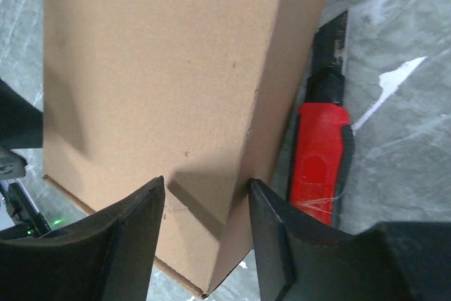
<question>If I tell the robot to shift its gripper rightward in the camera frame, will that help it reach the red utility knife at (324, 143)?
A) no
B) yes</question>
<answer>B)</answer>
<question>Would an arrow drawn from the gripper pointing away from the red utility knife at (324, 143) aim to the left or right?
A) left
B) right</question>
<answer>A)</answer>
